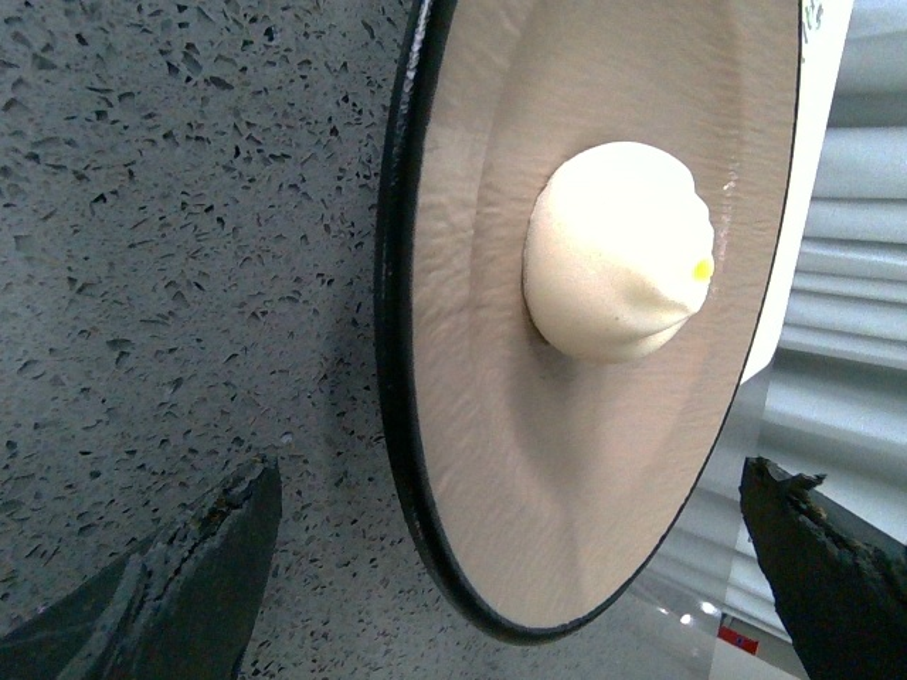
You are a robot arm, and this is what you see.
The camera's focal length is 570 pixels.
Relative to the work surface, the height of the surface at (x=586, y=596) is 4.5 cm.
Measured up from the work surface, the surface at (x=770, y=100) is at 4.3 cm.
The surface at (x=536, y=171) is 2.1 cm above the work surface.
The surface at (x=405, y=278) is 5.2 cm above the work surface.
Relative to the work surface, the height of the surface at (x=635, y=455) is 3.2 cm.
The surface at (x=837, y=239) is 2.3 cm above the work surface.
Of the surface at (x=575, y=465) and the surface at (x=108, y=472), the surface at (x=108, y=472) is lower.
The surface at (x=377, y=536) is 0.0 cm above the work surface.
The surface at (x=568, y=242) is 3.7 cm above the work surface.
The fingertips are 5.1 cm off the work surface.
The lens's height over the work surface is 10.4 cm.
